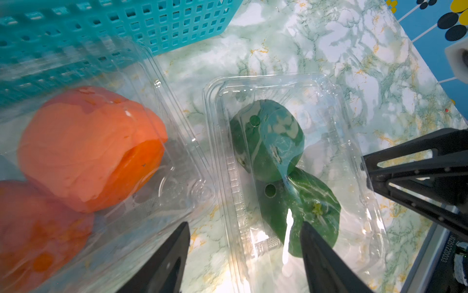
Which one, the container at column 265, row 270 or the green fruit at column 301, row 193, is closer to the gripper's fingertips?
The green fruit
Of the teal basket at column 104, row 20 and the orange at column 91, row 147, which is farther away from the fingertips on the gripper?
The teal basket
